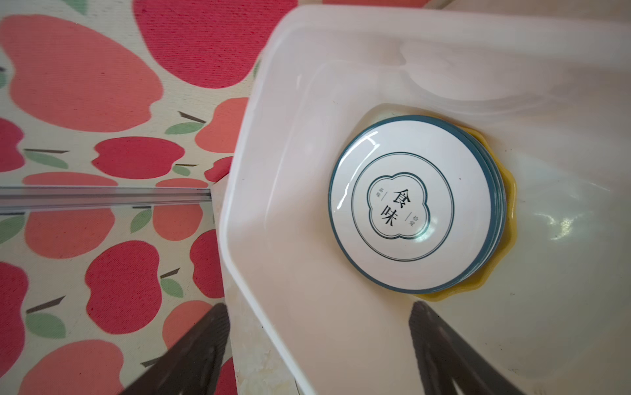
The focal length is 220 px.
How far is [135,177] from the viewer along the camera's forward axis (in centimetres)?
49.6

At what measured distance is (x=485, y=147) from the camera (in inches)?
8.49

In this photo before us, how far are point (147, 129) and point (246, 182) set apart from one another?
0.256 m

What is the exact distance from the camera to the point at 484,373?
0.193ft

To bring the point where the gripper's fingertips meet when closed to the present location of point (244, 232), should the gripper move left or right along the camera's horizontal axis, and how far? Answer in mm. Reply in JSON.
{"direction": "left", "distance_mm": 85}

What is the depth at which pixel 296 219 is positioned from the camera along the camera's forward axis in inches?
11.94

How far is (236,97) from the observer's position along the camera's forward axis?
1.136ft

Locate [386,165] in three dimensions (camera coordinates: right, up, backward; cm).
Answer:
(8.3, 2.8, -27.0)

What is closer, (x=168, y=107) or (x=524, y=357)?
(x=524, y=357)

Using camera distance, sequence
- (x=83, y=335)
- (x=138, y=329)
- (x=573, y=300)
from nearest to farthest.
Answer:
(x=573, y=300), (x=83, y=335), (x=138, y=329)

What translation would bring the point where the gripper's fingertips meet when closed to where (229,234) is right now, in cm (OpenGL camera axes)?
(-9.7, 0.4, -14.9)

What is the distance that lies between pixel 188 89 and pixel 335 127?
217 millimetres

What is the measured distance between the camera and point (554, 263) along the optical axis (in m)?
0.204

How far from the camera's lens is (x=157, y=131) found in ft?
1.232

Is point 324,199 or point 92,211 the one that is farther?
point 92,211

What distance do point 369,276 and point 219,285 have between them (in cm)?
53.9

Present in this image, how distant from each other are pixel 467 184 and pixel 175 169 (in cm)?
56.5

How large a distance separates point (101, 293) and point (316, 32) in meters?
0.636

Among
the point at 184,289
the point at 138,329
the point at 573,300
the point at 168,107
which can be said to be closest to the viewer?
the point at 573,300

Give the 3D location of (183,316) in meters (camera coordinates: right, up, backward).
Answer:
(-0.347, -0.304, -0.564)

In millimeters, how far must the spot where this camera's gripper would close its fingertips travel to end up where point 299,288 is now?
162

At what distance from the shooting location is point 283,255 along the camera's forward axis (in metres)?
0.268

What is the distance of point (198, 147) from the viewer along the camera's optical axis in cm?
45.2

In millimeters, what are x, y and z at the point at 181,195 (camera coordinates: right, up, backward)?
(-390, -17, -623)

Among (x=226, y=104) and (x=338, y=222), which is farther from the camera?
(x=226, y=104)

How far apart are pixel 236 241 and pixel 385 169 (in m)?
0.193

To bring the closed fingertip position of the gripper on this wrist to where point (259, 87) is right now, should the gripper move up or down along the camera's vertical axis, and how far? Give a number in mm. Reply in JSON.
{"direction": "up", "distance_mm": 135}
